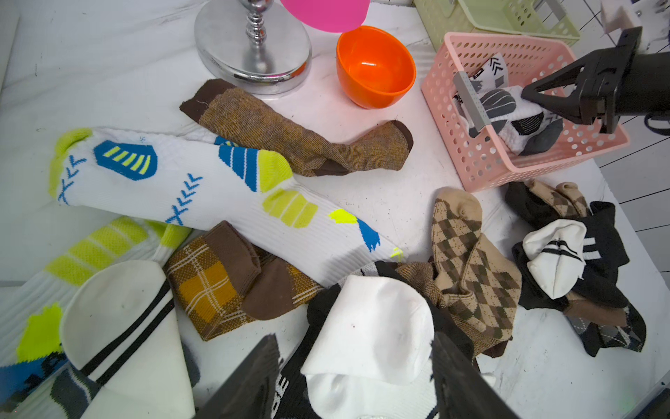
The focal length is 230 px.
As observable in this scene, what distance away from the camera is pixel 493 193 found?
1.206 feet

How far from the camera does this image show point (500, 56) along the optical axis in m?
0.39

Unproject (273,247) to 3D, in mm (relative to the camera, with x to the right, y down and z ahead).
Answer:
(-69, 33, 222)

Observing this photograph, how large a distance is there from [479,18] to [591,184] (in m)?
0.40

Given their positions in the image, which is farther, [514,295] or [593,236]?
[593,236]

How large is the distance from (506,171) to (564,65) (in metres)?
0.32

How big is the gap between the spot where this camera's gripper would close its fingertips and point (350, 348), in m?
0.11

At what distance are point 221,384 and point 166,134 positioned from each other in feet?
0.88

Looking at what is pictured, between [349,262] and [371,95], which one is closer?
[349,262]

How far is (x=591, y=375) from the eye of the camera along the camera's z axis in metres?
0.31

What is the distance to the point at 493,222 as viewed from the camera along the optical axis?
1.147 ft

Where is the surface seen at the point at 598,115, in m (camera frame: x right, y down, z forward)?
(0.292, -0.103, 0.272)

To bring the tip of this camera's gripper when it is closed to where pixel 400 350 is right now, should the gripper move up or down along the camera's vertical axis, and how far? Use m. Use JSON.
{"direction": "down", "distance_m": 0.054}

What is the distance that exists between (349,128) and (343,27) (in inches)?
5.35

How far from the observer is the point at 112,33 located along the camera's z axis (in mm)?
276

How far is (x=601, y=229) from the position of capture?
32.8cm

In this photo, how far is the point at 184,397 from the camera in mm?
61

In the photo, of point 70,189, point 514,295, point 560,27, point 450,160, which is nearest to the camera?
point 70,189

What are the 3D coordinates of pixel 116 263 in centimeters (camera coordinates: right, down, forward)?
(-18.4, 4.0, 18.8)

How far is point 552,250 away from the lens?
0.30 m

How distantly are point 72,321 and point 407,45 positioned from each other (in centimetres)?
53.0

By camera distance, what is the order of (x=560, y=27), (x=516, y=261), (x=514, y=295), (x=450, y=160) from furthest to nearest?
(x=560, y=27) > (x=450, y=160) > (x=516, y=261) > (x=514, y=295)

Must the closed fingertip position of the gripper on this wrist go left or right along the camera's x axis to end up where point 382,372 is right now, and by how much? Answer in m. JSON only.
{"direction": "right", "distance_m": 0.029}

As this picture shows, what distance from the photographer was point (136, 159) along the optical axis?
0.22 meters

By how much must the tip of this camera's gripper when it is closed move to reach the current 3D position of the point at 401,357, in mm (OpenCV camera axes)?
(43, 58, 90)

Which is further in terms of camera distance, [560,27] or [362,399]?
[560,27]

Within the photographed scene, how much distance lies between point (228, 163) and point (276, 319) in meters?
0.15
